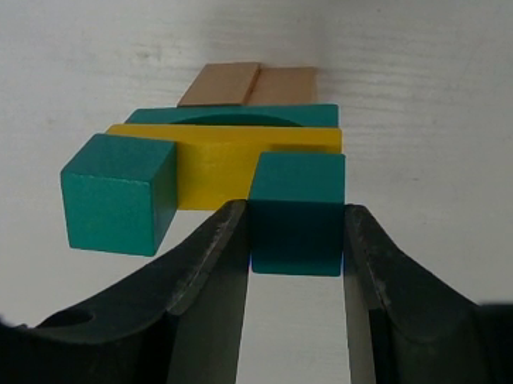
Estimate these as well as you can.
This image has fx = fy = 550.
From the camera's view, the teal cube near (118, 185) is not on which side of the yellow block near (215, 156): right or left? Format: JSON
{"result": "right"}
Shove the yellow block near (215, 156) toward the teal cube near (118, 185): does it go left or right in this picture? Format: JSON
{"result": "left"}
